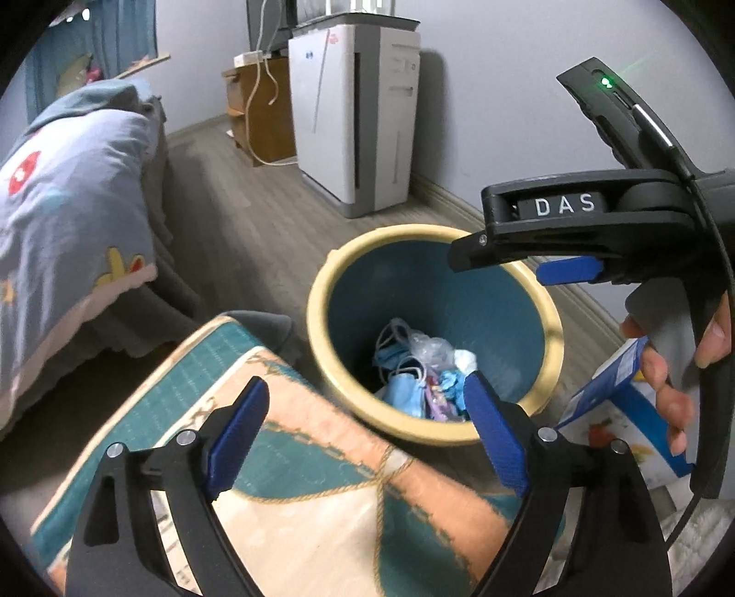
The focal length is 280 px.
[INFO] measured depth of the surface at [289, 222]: 80.9 centimetres
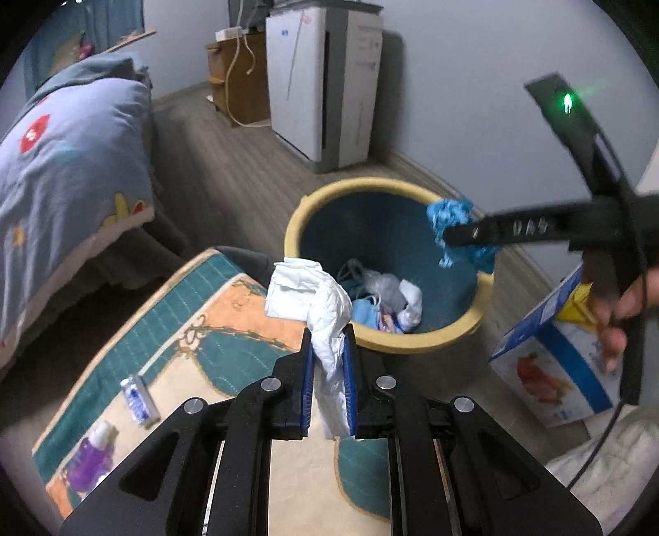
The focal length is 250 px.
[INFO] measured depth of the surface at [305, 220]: 30.8 centimetres
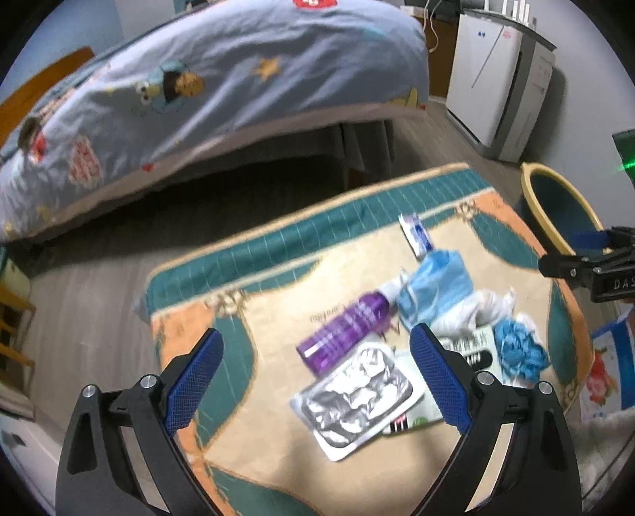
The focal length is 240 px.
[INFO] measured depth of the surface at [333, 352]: 18.9 centimetres
